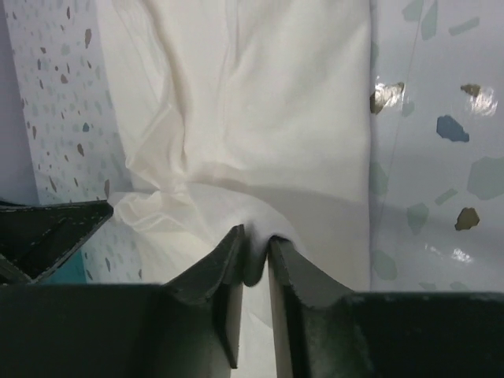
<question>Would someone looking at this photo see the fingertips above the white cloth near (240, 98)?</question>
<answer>No.</answer>
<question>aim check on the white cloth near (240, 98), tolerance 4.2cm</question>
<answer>yes</answer>
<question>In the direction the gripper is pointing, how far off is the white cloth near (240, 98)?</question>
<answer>The white cloth near (240, 98): 0.083m.</answer>
